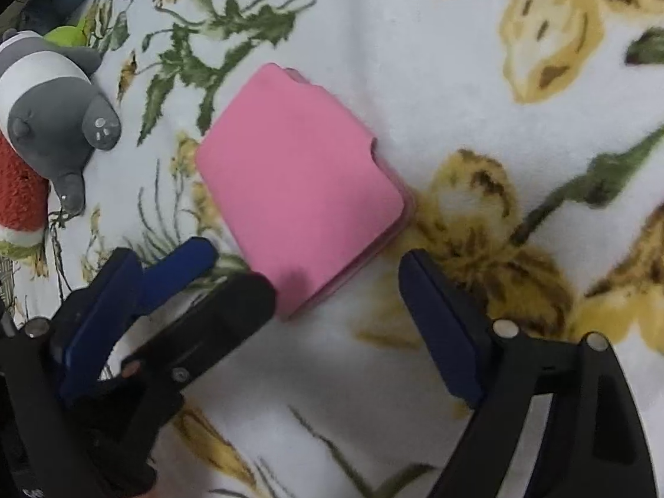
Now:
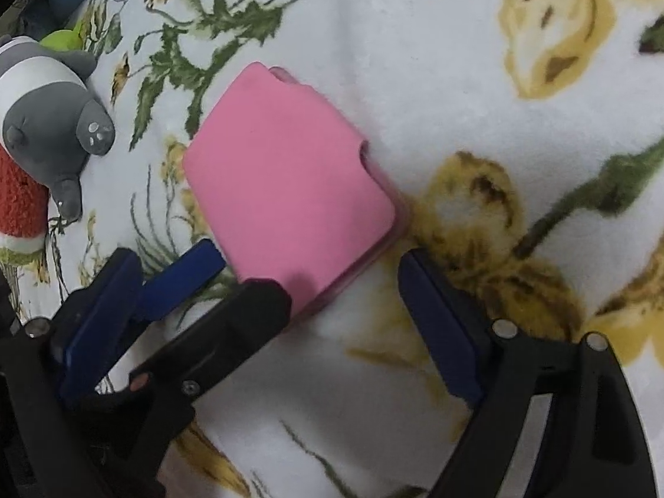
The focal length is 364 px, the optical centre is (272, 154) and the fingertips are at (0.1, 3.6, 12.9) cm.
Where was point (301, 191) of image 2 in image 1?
[313, 184]
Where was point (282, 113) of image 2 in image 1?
[296, 111]
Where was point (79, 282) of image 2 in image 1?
[81, 277]
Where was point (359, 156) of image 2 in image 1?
[369, 151]
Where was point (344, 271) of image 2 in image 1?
[351, 262]
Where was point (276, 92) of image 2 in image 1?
[290, 91]
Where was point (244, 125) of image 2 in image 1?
[259, 122]
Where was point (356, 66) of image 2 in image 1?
[367, 70]
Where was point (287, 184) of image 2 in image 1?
[300, 178]
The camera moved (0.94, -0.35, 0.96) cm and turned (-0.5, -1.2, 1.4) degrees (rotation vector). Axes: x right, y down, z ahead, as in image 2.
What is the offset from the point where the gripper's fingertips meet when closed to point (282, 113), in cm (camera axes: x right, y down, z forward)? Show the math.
Same point in image 1: (296, 111)
Lens distortion: small
With the camera's turn undone = (296, 111) rotated by (0.5, 1.2, -1.4) degrees = (303, 107)
Parallax in x = 303 − 282 = 21 px
Pixels from centre = 303 − 272 = 31 px
Depth = (focal length × move right − pixels from centre × move ahead) / parallax = (364 × 0.94 − 31 × 0.96) / 21 = (342.16 − 29.76) / 21 = 312.4 / 21 = 14.9 cm
Right of the camera = (x − centre x) × depth / focal length = (282 − 272) × 14.9 / 364 = 0.4 cm
Down from the camera = (y − centre y) × depth / focal length = (113 − 154) × 14.9 / 364 = -1.7 cm
From the fingertips = (right, down, depth) − fingertips = (0.4, -1.7, 14.9) − (0.1, 3.6, 12.9) = (0.3, -5.3, 2.0) cm
Between the fingers? no
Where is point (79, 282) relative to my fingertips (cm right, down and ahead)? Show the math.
Same point in image 1: (81, 277)
Lens distortion: too large to triangulate
Estimated depth ≈ 29.6 cm
Right of the camera ≈ -18.4 cm
Down from the camera ≈ 12.3 cm
From the fingertips = (right, down, depth) − fingertips = (-18.4, 12.3, 29.6) − (0.1, 3.6, 12.9) = (-18.5, 8.7, 16.7) cm
Between the fingers? no
